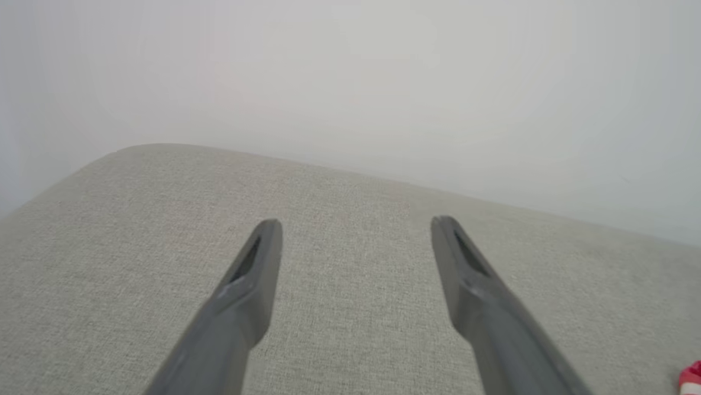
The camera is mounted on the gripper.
Distance of pixel [272, 187] relative to pixel [440, 342]? Tell me briefly. -> The 3D distance between pixel [440, 342] and pixel [272, 187] comes to 23.5 cm.
is pixel [92, 253] more distant from the lens than pixel [153, 120]
Answer yes or no. -> no
How far away does pixel [272, 187] sit from the point where this was shot? Tell me briefly. -> The camera sees pixel [272, 187] at a depth of 40.6 cm.
